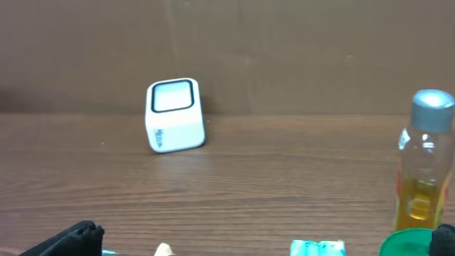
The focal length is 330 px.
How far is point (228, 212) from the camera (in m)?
0.393
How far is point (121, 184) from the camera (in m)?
0.465
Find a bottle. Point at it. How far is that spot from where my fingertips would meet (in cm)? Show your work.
Where the fingertips would meet: pixel (273, 239), depth ≈ 9.5 cm
Bottle: pixel (428, 138), depth ≈ 25.6 cm
Forward = object depth - fingertip depth = 25.6 - 9.5 = 16.1 cm
Right of the fingertips ≈ 12.2 cm
Down from the fingertips ≈ -2.1 cm
Total distance = √(forward² + right² + down²) = √(16.1² + 12.2² + (-2.1)²) = 20.3 cm
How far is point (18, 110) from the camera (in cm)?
79.2
